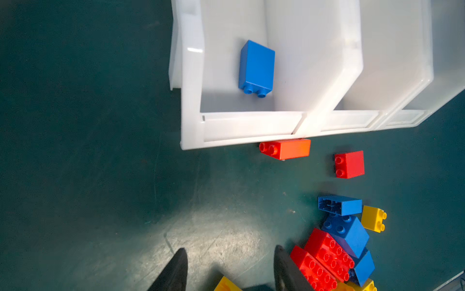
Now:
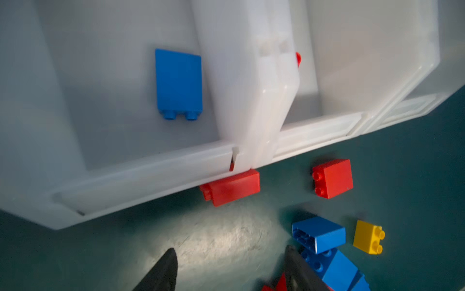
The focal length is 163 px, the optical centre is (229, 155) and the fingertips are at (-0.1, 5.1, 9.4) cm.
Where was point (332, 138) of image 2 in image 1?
[356, 127]
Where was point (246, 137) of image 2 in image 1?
[316, 105]
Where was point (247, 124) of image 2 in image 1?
[319, 95]
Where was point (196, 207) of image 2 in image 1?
[253, 166]
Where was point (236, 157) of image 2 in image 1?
[303, 121]
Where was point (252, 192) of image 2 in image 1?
[304, 155]
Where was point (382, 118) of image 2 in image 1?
[388, 120]
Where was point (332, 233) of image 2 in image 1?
[353, 201]
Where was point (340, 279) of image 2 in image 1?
[357, 242]
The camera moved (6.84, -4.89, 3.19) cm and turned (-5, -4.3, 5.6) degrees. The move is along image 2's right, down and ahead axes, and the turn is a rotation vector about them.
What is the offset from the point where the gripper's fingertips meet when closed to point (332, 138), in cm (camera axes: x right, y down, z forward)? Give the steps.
Match in image 1: (356, 127)
Lens distortion: small
With the camera's turn undone = (356, 127) rotated by (5, 4.3, -5.6) degrees = (376, 96)
Parallax in x = 376 - 332 = 44 px
Pixels from centre = 376 - 229 = 147 px
Depth = (focal length × move right - pixels from centre × move ahead) / parallax = (163 × 6.84 - 147 × 3.19) / 44 = (1114.92 - 468.93) / 44 = 645.99 / 44 = 14.7 cm
Right of the camera = (x - centre x) × depth / focal length = (332 - 229) × 14.7 / 163 = 9.3 cm
Down from the camera = (y - centre y) × depth / focal length = (138 - 155) × 14.7 / 163 = -1.5 cm
From the fingertips = (right, down, depth) - fingertips = (9.3, -1.5, 14.7) - (-0.1, 5.1, 9.4) = (9.4, -6.6, 5.3) cm
Between the fingers? no
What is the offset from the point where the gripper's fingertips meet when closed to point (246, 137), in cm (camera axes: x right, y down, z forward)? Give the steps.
Match in image 1: (316, 105)
Lens distortion: small
With the camera's turn undone = (316, 105) rotated by (5, 4.3, -5.6) degrees = (329, 77)
Parallax in x = 329 - 246 = 83 px
Pixels from centre = 329 - 229 = 100 px
Depth = (focal length × move right - pixels from centre × move ahead) / parallax = (163 × 6.84 - 100 × 3.19) / 83 = (1114.92 - 319) / 83 = 795.92 / 83 = 9.6 cm
Right of the camera = (x - centre x) × depth / focal length = (246 - 229) × 9.6 / 163 = 1.0 cm
Down from the camera = (y - centre y) × depth / focal length = (137 - 155) × 9.6 / 163 = -1.1 cm
From the fingertips = (right, down, depth) - fingertips = (1.0, -1.1, 9.6) - (-0.1, 5.1, 9.4) = (1.1, -6.2, 0.2) cm
Between the fingers? no
